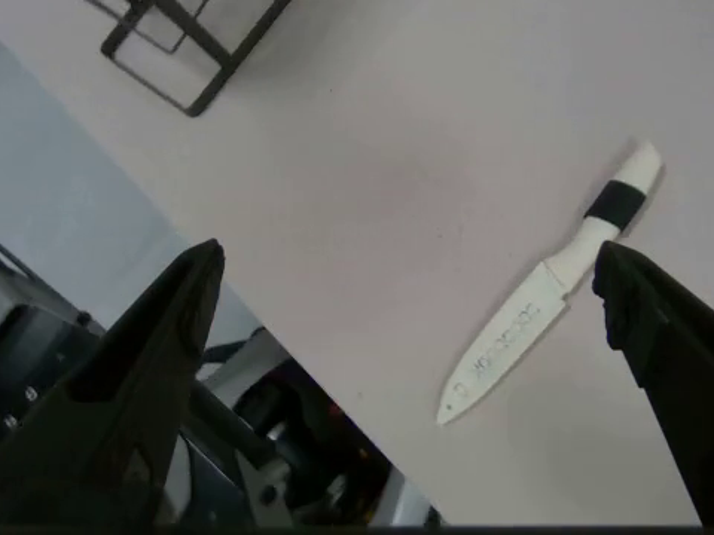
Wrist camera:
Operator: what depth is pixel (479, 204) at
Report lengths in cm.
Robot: ~29.4 cm
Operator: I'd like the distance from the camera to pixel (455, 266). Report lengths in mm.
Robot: ~295 mm
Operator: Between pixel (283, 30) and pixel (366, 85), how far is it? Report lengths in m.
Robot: ~0.085 m
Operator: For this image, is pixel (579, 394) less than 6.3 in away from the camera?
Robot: nope
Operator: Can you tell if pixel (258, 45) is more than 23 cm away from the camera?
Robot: yep
